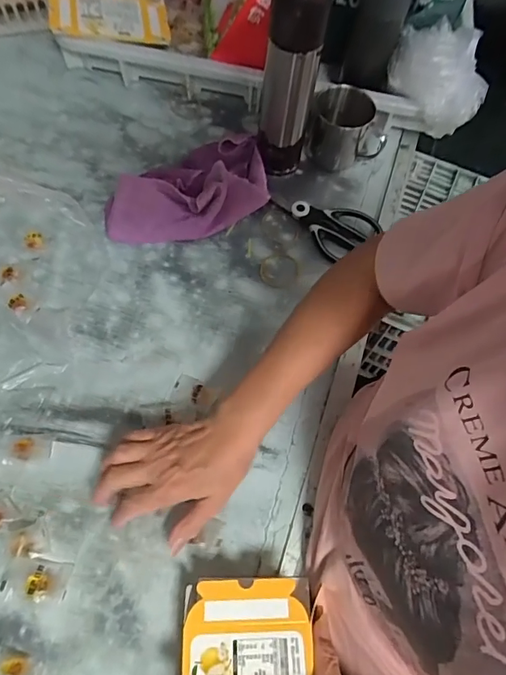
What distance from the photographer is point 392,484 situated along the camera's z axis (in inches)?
12.14

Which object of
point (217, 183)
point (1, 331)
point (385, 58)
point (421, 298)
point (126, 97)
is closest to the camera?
point (421, 298)

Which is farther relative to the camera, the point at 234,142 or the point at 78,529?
the point at 234,142

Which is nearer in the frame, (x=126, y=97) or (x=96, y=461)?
(x=96, y=461)

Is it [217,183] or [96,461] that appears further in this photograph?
[217,183]

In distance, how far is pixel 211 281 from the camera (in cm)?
55.7

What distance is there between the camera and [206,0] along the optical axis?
74.1cm

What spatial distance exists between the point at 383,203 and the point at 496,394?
42.6 cm

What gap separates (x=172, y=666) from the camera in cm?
38.2

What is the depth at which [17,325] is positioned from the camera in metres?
0.508

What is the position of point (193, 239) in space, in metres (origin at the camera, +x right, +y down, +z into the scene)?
(-0.077, -0.128, 0.578)

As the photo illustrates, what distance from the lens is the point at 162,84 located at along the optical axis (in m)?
0.726

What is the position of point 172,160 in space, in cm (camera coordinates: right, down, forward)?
(-11.6, -25.5, 63.8)

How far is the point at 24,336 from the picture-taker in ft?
1.660

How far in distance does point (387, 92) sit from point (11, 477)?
0.678 meters

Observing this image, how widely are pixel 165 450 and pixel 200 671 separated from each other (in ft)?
0.573

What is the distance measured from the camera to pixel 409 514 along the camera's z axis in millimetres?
294

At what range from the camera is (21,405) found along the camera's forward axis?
0.471 meters

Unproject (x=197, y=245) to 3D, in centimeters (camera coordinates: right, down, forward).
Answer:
(-7.2, -12.0, 57.8)

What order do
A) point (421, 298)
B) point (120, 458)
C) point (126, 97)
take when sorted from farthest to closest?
point (126, 97)
point (120, 458)
point (421, 298)

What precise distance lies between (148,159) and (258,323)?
0.312m

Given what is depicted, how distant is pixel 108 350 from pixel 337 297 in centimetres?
26.8

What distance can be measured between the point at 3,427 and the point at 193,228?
318 mm
